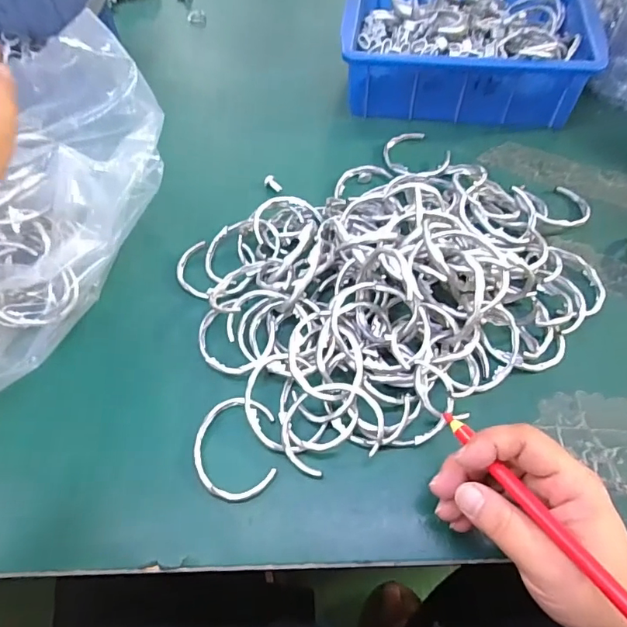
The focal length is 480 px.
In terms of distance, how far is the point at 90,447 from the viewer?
13.39 inches

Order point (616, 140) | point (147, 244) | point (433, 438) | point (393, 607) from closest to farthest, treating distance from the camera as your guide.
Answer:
1. point (433, 438)
2. point (147, 244)
3. point (616, 140)
4. point (393, 607)

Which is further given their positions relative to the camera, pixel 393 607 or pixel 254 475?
pixel 393 607

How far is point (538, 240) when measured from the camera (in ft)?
1.259

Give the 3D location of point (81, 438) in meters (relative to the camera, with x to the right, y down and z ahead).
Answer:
(-0.165, 0.089, 0.343)

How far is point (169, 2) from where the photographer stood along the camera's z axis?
2.110 ft

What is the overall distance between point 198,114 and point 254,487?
406mm

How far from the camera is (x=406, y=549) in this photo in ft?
0.970

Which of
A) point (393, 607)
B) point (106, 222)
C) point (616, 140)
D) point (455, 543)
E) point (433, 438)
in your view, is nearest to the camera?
point (455, 543)

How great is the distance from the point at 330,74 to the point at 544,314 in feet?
1.268

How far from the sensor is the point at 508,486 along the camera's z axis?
25.9 cm

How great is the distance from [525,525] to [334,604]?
767 millimetres

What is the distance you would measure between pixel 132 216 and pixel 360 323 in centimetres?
20.4

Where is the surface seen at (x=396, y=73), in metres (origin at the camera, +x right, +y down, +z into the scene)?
(0.080, -0.230, 0.456)

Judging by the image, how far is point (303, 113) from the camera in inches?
20.97

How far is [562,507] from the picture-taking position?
0.802 ft

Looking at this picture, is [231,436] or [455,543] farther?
[231,436]

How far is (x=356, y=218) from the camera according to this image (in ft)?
1.323

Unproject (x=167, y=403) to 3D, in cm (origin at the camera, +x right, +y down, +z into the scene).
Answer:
(-10.7, 6.5, 35.1)

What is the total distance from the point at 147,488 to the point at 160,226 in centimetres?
23.1

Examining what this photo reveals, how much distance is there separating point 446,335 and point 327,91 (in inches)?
13.97

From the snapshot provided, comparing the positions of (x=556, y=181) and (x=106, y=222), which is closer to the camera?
(x=106, y=222)

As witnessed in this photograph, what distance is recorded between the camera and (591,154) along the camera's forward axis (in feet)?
1.522
